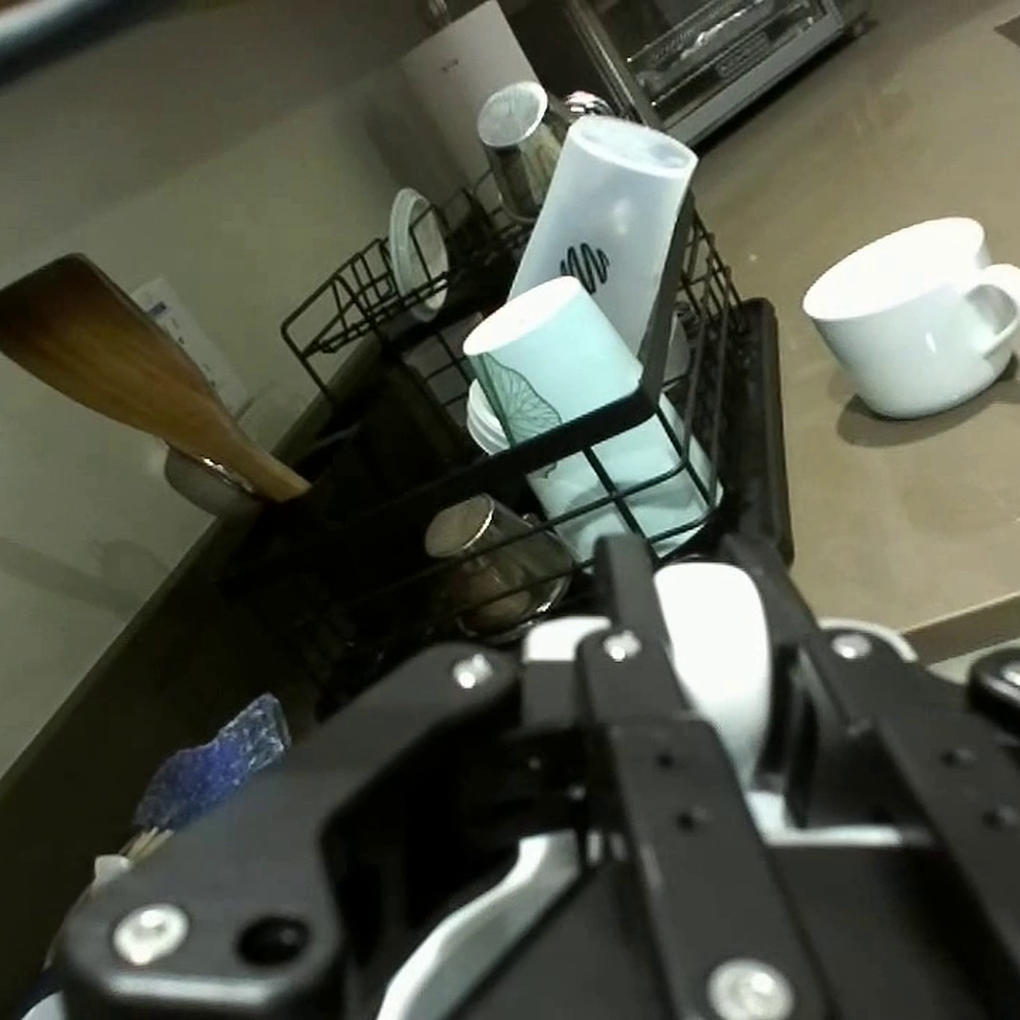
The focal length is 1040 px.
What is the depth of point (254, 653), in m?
0.632
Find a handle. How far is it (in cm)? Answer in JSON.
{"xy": [1000, 278], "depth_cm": 47.4}
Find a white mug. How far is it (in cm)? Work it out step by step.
Pixel: (920, 309)
Edge pixels: (880, 238), (981, 392)
Apparent size = √((981 - 880)² + (392 - 238)²) = 184 px
Physical size ≈ 9.3 cm
Distance from the camera = focal length · physical size / apparent size = 1040 · 9.3 / 184 = 52.6 cm
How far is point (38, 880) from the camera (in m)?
0.482
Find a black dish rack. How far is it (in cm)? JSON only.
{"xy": [333, 571], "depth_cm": 57.7}
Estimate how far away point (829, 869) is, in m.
0.093
